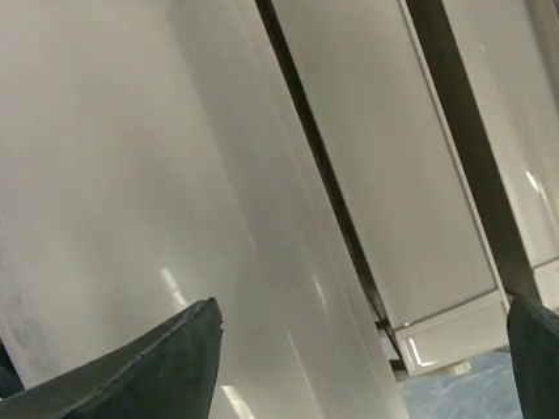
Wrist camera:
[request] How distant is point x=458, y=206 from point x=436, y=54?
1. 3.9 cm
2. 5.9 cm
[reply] 2.
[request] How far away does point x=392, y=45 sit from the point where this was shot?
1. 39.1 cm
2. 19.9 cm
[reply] 2.
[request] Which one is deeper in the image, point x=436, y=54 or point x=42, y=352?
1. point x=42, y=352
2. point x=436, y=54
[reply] 2.
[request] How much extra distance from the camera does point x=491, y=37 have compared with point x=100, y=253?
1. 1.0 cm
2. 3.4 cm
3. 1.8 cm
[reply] 2.
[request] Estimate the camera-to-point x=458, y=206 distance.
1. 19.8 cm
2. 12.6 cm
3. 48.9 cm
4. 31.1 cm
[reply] 1.
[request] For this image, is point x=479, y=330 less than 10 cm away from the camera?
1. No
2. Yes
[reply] 1.
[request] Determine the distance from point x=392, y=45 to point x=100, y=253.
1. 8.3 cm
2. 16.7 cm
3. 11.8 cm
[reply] 3.
